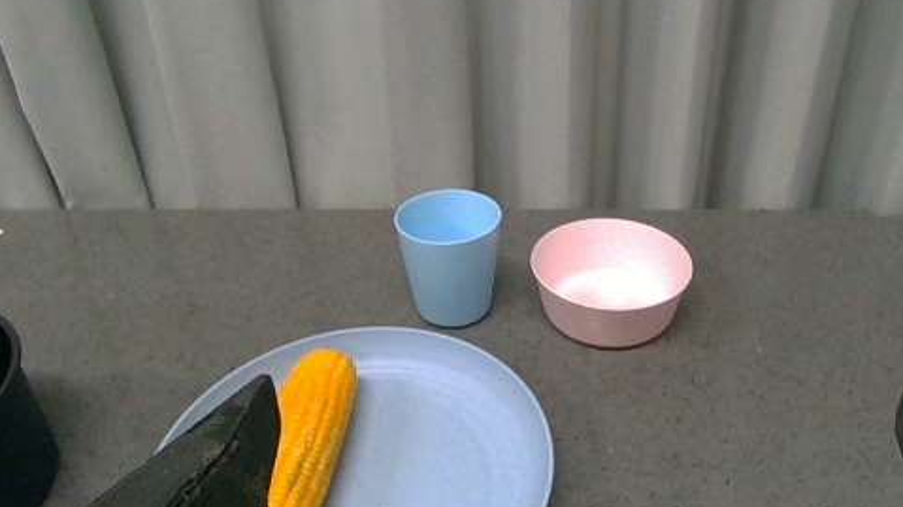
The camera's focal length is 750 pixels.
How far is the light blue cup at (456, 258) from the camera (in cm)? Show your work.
Physical span ≈ 6.4 cm
Edge pixels: (404, 258), (494, 258)
Span in pixels = 494 - 404 = 90 px
Depth = focal length * physical span / span in pixels = 750 * 6.4 / 90 = 53.3 cm
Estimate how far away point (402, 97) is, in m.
0.65
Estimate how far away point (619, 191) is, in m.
0.74
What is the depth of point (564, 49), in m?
0.64
